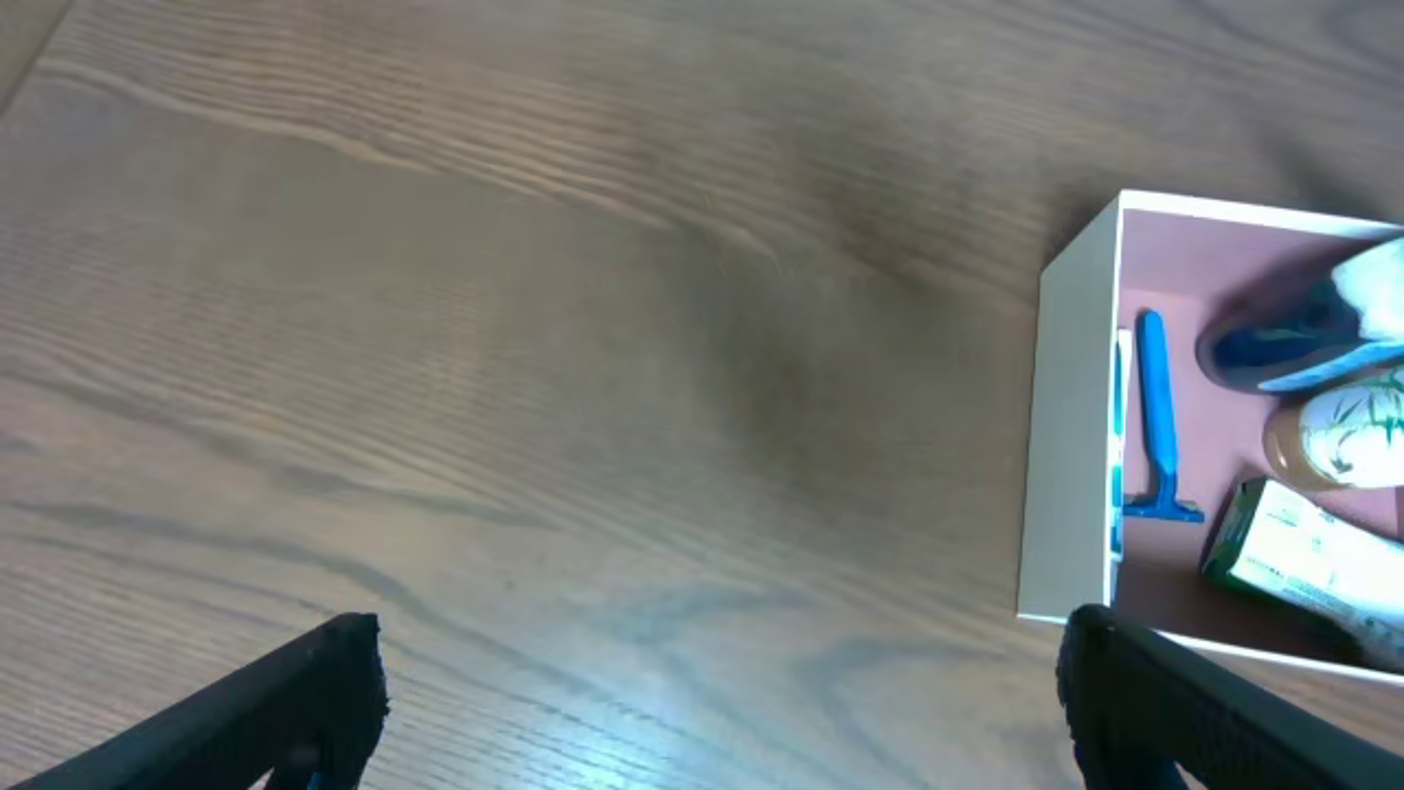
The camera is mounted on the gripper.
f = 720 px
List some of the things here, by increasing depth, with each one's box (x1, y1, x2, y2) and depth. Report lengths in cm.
dark blue bottle: [1198, 239, 1404, 393]; 29.2 cm
brown bottle: [1264, 366, 1404, 492]; 31.3 cm
green and white box: [1202, 478, 1404, 672]; 32.7 cm
white box: [1018, 191, 1404, 685]; 35.0 cm
blue razor: [1123, 309, 1204, 522]; 36.8 cm

